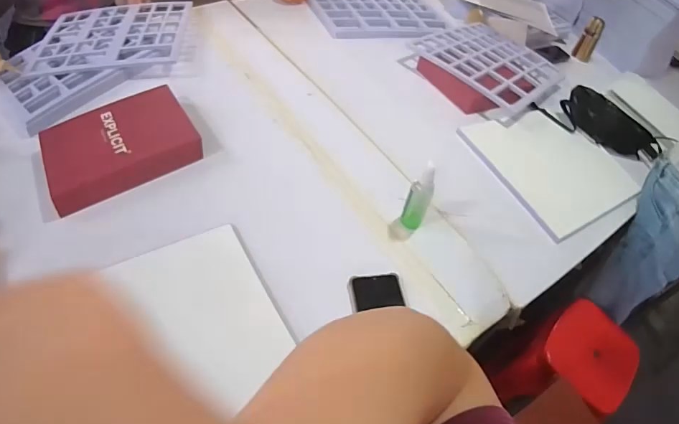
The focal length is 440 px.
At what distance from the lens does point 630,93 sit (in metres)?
1.338

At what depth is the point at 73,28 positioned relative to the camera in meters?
1.076

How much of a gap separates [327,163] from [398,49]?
1.811 ft

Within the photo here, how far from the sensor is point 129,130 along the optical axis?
78.7 centimetres

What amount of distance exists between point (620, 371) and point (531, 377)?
0.807ft

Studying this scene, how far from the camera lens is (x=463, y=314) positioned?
65.7 centimetres

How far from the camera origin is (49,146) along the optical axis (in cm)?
73.3

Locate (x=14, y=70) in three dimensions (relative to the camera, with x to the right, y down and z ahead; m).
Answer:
(-0.880, -0.399, 0.915)

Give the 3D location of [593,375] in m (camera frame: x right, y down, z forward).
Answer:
(0.629, 0.398, 0.912)

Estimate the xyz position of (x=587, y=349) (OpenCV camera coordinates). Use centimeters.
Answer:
(61.4, 33.4, 93.5)

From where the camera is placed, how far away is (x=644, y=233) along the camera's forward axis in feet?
2.933

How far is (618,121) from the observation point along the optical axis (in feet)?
3.685

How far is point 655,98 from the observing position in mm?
1393

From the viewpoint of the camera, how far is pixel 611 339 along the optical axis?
95.1 centimetres

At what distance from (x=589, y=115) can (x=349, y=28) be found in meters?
0.753
